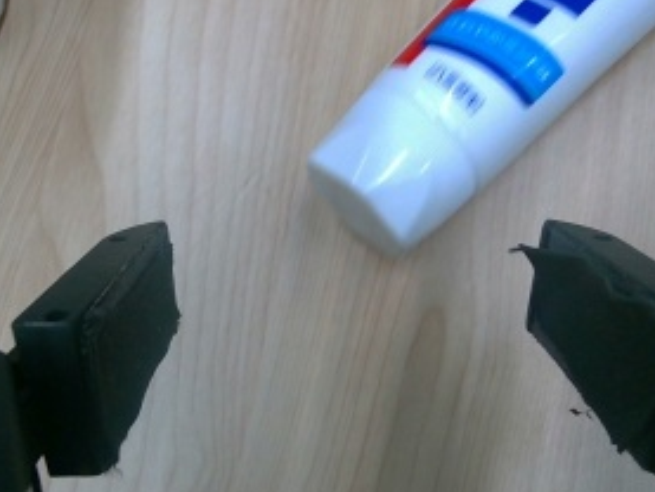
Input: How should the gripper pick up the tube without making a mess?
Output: Grip it gently around the body and avoid squeezing hard, so the contents aren't forced out.
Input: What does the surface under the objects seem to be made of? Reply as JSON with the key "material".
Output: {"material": "wood or wood-effect laminate"}
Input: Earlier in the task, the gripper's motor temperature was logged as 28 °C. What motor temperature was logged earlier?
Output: 28 °C
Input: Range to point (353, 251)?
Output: around 0.155 metres
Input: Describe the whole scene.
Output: A white tube with blue and red markings lies at an angle on a pale surface with a visible grain, its capped end pointing toward the lower left. Two dark gripper fingers with rough edges reach in from the left and right sides. The space between the fingers, below the tube, is empty.
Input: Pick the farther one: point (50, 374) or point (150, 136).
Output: point (150, 136)
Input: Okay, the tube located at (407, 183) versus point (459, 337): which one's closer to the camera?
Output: the tube located at (407, 183)
